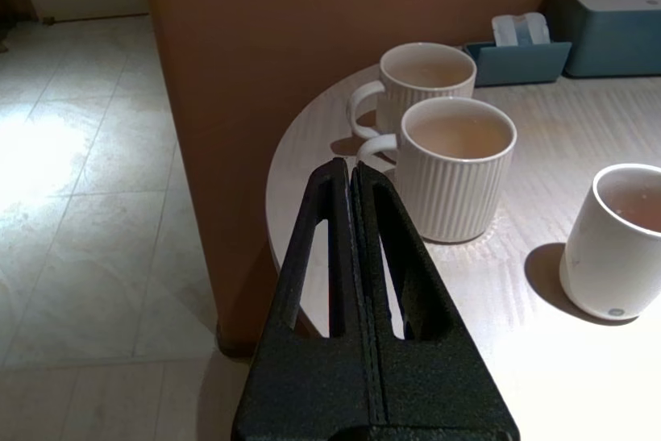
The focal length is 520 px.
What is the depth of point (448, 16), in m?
0.709
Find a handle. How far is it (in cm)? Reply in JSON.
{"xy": [375, 86], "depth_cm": 50.3}
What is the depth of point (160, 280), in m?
1.314
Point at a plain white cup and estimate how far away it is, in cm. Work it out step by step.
Location: (428, 70)
Edge pixels: (346, 111), (468, 55)
Apparent size = sqrt((468 - 346)**2 + (111 - 55)**2) = 134 px
True size ~ 13.9 cm
Distance = focal length * true size / apparent size = 520 * 13.9 / 134 = 53.9 cm
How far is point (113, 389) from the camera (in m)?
1.106
